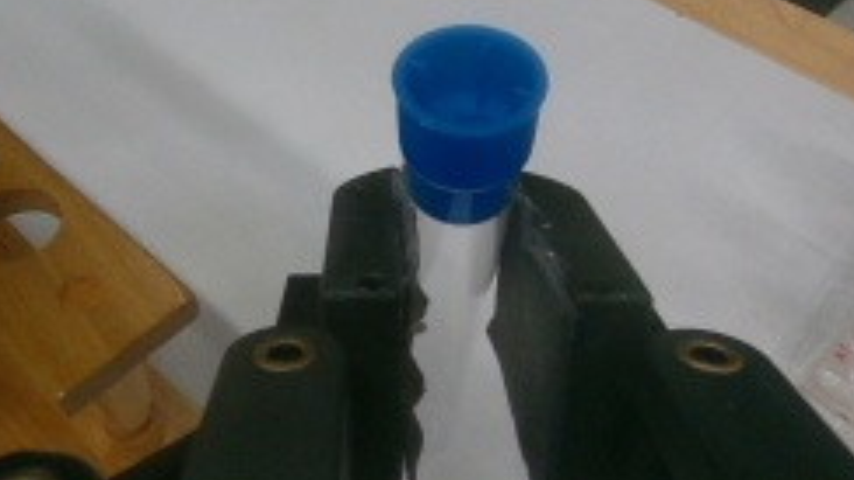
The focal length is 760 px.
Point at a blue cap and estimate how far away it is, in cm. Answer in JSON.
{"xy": [467, 71], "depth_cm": 7.0}
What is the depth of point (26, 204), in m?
0.184
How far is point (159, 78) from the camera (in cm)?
34.5
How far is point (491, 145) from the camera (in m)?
0.069
